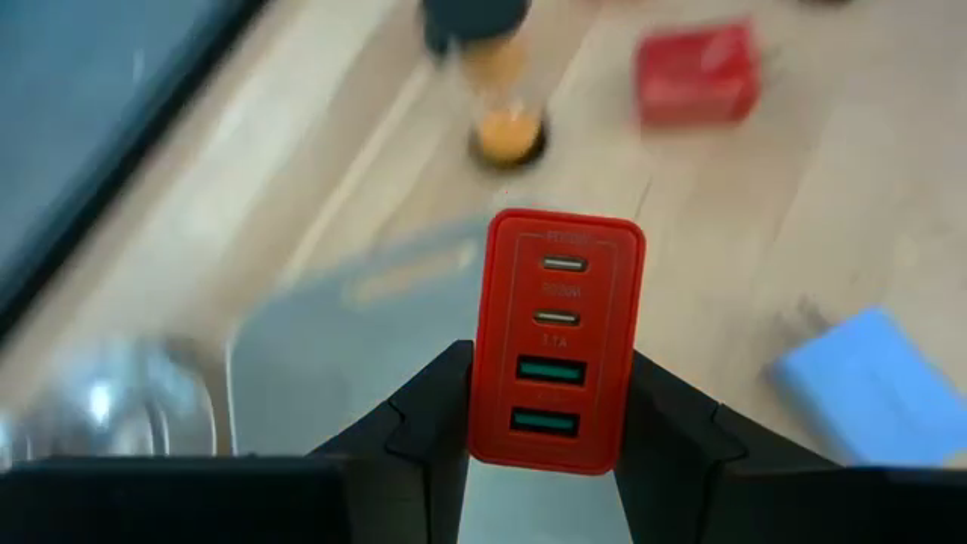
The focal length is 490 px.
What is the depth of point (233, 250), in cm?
29.8
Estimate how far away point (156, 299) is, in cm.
29.6
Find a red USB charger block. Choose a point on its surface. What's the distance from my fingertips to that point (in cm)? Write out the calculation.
Where the fingertips would meet: at (533, 362), depth ≈ 11.0 cm
Red USB charger block: at (565, 257), depth ≈ 8.5 cm
Forward = object depth − fingertip depth = 8.5 − 11.0 = -2.5 cm
Right of the fingertips ≈ 0.3 cm
Down from the fingertips ≈ -2.2 cm
Straight-line distance = √(forward² + right² + down²) = √((-2.5)² + 0.3² + (-2.2)²) = 3.3 cm
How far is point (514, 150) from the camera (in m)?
0.265
